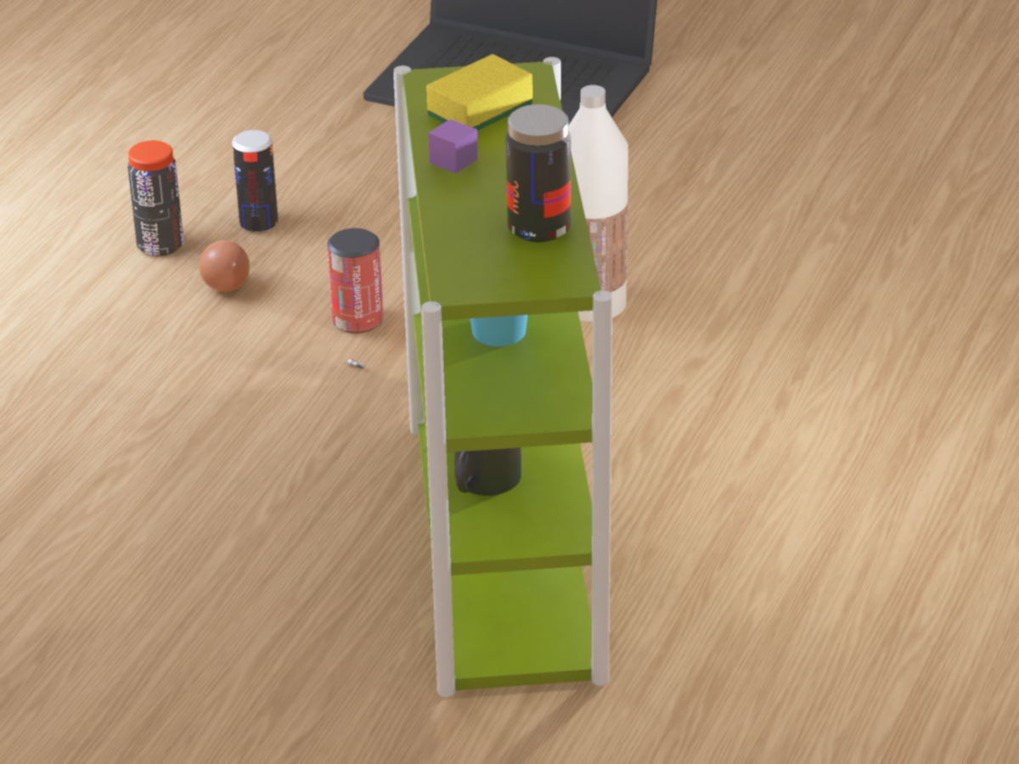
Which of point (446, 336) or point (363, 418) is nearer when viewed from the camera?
point (446, 336)

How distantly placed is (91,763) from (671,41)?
1.682 meters

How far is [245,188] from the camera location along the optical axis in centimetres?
354.9

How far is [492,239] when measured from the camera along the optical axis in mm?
2655

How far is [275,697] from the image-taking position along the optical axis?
2.846 m

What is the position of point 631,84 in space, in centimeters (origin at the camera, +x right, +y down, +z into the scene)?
(17.7, -43.3, 388.2)

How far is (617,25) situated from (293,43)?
49.5cm

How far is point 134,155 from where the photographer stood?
3.476 meters

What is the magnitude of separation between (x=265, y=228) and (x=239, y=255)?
0.491 feet

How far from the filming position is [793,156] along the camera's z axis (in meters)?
3.734

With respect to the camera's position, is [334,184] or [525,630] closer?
[525,630]

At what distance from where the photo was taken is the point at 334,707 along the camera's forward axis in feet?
9.289

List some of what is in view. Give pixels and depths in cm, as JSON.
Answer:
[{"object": "jar", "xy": [154, 198], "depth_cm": 349.1}, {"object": "ball", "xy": [224, 266], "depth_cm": 343.4}]

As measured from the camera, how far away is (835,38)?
4010mm

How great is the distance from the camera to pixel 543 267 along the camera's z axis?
102.87 inches

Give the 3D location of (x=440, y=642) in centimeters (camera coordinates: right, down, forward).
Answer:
(-7.2, 27.3, 279.8)

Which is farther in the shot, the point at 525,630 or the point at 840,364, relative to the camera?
the point at 840,364

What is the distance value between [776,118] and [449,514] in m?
1.217
